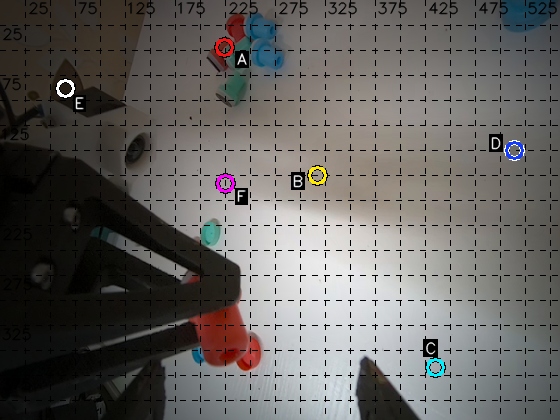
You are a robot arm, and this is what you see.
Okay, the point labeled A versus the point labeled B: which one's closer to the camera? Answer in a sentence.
Of the point labeled B and the point labeled A, the one nearer the lens is the point labeled B.
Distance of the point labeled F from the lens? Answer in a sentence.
The point labeled F is at a depth of 32.9 cm.
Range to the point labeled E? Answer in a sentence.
Relative to the camera, the point labeled E sits at a depth of 55.7 cm.
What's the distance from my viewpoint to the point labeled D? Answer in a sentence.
Looking through the camera, the point labeled D is about 18.2 cm away.
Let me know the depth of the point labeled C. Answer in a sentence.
The depth of the point labeled C is 18.2 cm.
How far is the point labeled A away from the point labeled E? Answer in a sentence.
The estimated distance from the point labeled E to the point labeled A is 41.6 cm.
